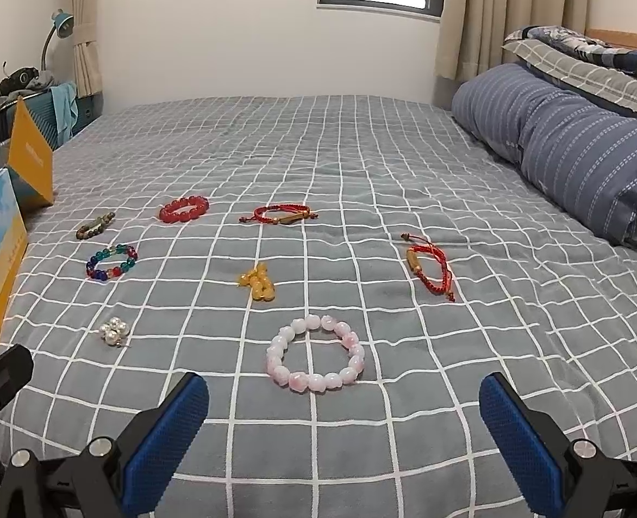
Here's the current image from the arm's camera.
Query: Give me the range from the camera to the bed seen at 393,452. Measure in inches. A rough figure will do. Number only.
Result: 7
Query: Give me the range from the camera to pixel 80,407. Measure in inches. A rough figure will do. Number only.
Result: 7
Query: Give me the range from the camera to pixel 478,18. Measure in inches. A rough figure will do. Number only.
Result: 34
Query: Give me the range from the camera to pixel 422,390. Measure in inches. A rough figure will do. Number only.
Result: 8
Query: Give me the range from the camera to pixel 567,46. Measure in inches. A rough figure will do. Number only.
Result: 23
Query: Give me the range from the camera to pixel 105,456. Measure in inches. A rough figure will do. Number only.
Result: 2
